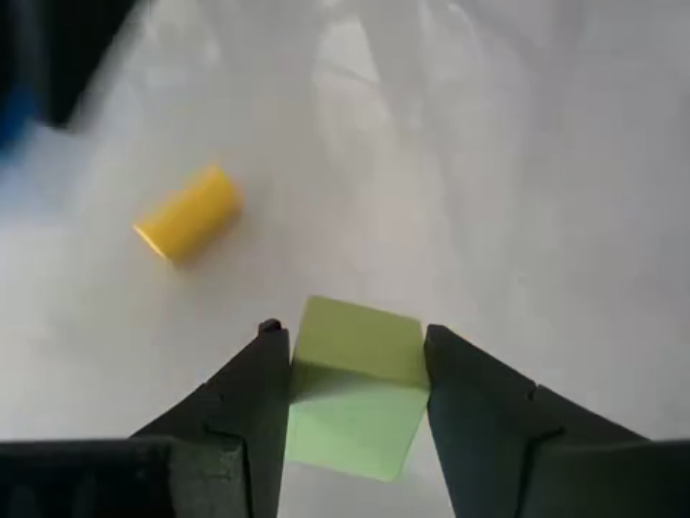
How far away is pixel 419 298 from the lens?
0.814 feet

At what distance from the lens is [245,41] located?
42.0 cm

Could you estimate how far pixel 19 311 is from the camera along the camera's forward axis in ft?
0.941

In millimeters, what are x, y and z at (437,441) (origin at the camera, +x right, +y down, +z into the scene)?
(18, 37, 94)

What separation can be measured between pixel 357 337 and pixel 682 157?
26.1 cm

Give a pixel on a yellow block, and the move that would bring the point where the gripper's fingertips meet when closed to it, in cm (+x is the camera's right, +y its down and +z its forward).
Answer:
(189, 213), offset (-10.3, -4.9, 18.4)

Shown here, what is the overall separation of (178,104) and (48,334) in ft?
0.698

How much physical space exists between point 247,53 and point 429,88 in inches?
6.72

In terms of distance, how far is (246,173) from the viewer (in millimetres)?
323

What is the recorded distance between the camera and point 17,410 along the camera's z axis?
24.7cm

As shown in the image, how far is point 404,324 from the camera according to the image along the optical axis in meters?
0.111

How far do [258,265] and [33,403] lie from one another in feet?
0.486

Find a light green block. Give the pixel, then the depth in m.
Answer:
(355,377), 0.096 m

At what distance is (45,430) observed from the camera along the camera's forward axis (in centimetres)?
23.8

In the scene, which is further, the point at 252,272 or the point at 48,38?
the point at 252,272

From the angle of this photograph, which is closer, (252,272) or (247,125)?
(252,272)

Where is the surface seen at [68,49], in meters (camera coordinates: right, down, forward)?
(-0.082, -0.062, 0.132)

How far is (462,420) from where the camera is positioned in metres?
0.082

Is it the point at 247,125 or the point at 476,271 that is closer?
the point at 476,271
